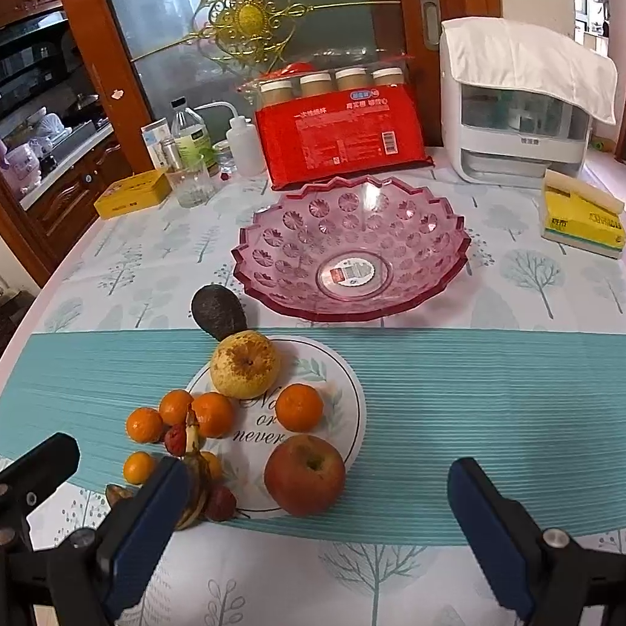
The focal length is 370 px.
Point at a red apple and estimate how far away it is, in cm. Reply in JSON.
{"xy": [304, 473], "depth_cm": 27.7}
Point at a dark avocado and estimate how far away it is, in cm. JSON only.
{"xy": [217, 310], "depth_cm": 40.7}
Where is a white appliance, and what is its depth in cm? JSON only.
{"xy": [523, 97], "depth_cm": 40.5}
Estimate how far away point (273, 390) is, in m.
0.39
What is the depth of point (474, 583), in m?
0.25
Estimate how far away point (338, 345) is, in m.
0.41
